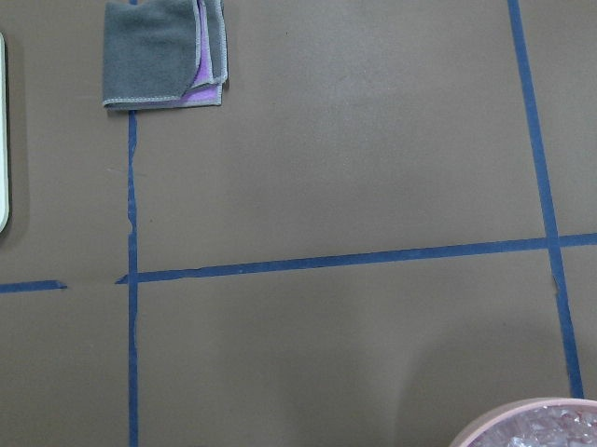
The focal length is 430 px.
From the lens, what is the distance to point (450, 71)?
426 mm

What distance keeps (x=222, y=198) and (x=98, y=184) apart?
5.53 inches

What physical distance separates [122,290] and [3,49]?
0.323 m

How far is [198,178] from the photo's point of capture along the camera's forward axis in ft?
1.471

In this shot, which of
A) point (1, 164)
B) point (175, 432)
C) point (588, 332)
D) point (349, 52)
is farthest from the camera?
point (1, 164)

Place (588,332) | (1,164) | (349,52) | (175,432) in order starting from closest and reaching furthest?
(588,332) → (175,432) → (349,52) → (1,164)

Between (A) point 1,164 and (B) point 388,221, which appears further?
(A) point 1,164

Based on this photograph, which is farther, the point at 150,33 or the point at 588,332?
the point at 150,33

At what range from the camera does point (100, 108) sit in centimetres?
47.7

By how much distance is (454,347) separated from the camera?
388mm

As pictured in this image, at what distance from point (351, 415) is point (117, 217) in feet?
1.009

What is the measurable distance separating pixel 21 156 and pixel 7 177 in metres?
0.027

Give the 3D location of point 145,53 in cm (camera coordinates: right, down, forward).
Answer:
(-16.5, -18.3, 46.5)

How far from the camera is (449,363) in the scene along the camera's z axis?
387 mm

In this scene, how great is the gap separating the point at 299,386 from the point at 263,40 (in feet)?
1.168

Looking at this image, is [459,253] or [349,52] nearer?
[459,253]

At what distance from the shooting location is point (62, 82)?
489 mm

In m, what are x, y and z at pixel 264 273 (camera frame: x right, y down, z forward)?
(-0.034, 0.051, 0.424)

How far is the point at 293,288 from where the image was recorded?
41.7 centimetres

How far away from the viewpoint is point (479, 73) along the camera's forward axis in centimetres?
42.1

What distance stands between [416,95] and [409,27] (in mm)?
74

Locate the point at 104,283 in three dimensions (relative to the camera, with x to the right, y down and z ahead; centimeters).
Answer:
(-20.1, 6.4, 44.6)

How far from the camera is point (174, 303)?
1.417ft
